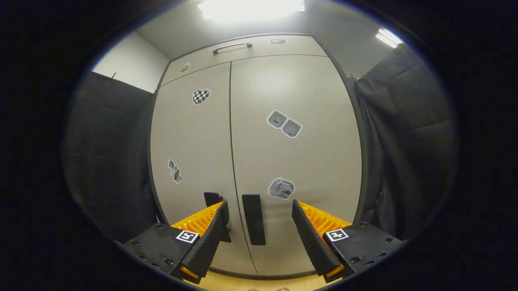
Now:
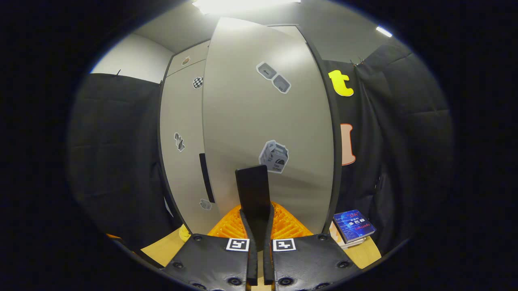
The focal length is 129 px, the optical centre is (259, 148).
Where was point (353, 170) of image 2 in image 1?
hidden
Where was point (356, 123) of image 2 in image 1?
hidden
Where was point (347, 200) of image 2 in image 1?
hidden
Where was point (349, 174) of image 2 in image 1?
hidden
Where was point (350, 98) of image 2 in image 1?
hidden
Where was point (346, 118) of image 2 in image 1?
hidden
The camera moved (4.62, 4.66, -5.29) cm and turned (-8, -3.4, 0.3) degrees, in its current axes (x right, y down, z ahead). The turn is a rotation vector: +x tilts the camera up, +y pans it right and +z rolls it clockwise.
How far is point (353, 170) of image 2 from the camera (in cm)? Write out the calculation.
Same point in image 1: hidden, so can't triangulate
Depth by eye ≈ 74.3 cm
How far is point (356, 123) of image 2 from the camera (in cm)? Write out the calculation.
Same point in image 1: hidden, so can't triangulate
Depth by eye ≈ 72.2 cm
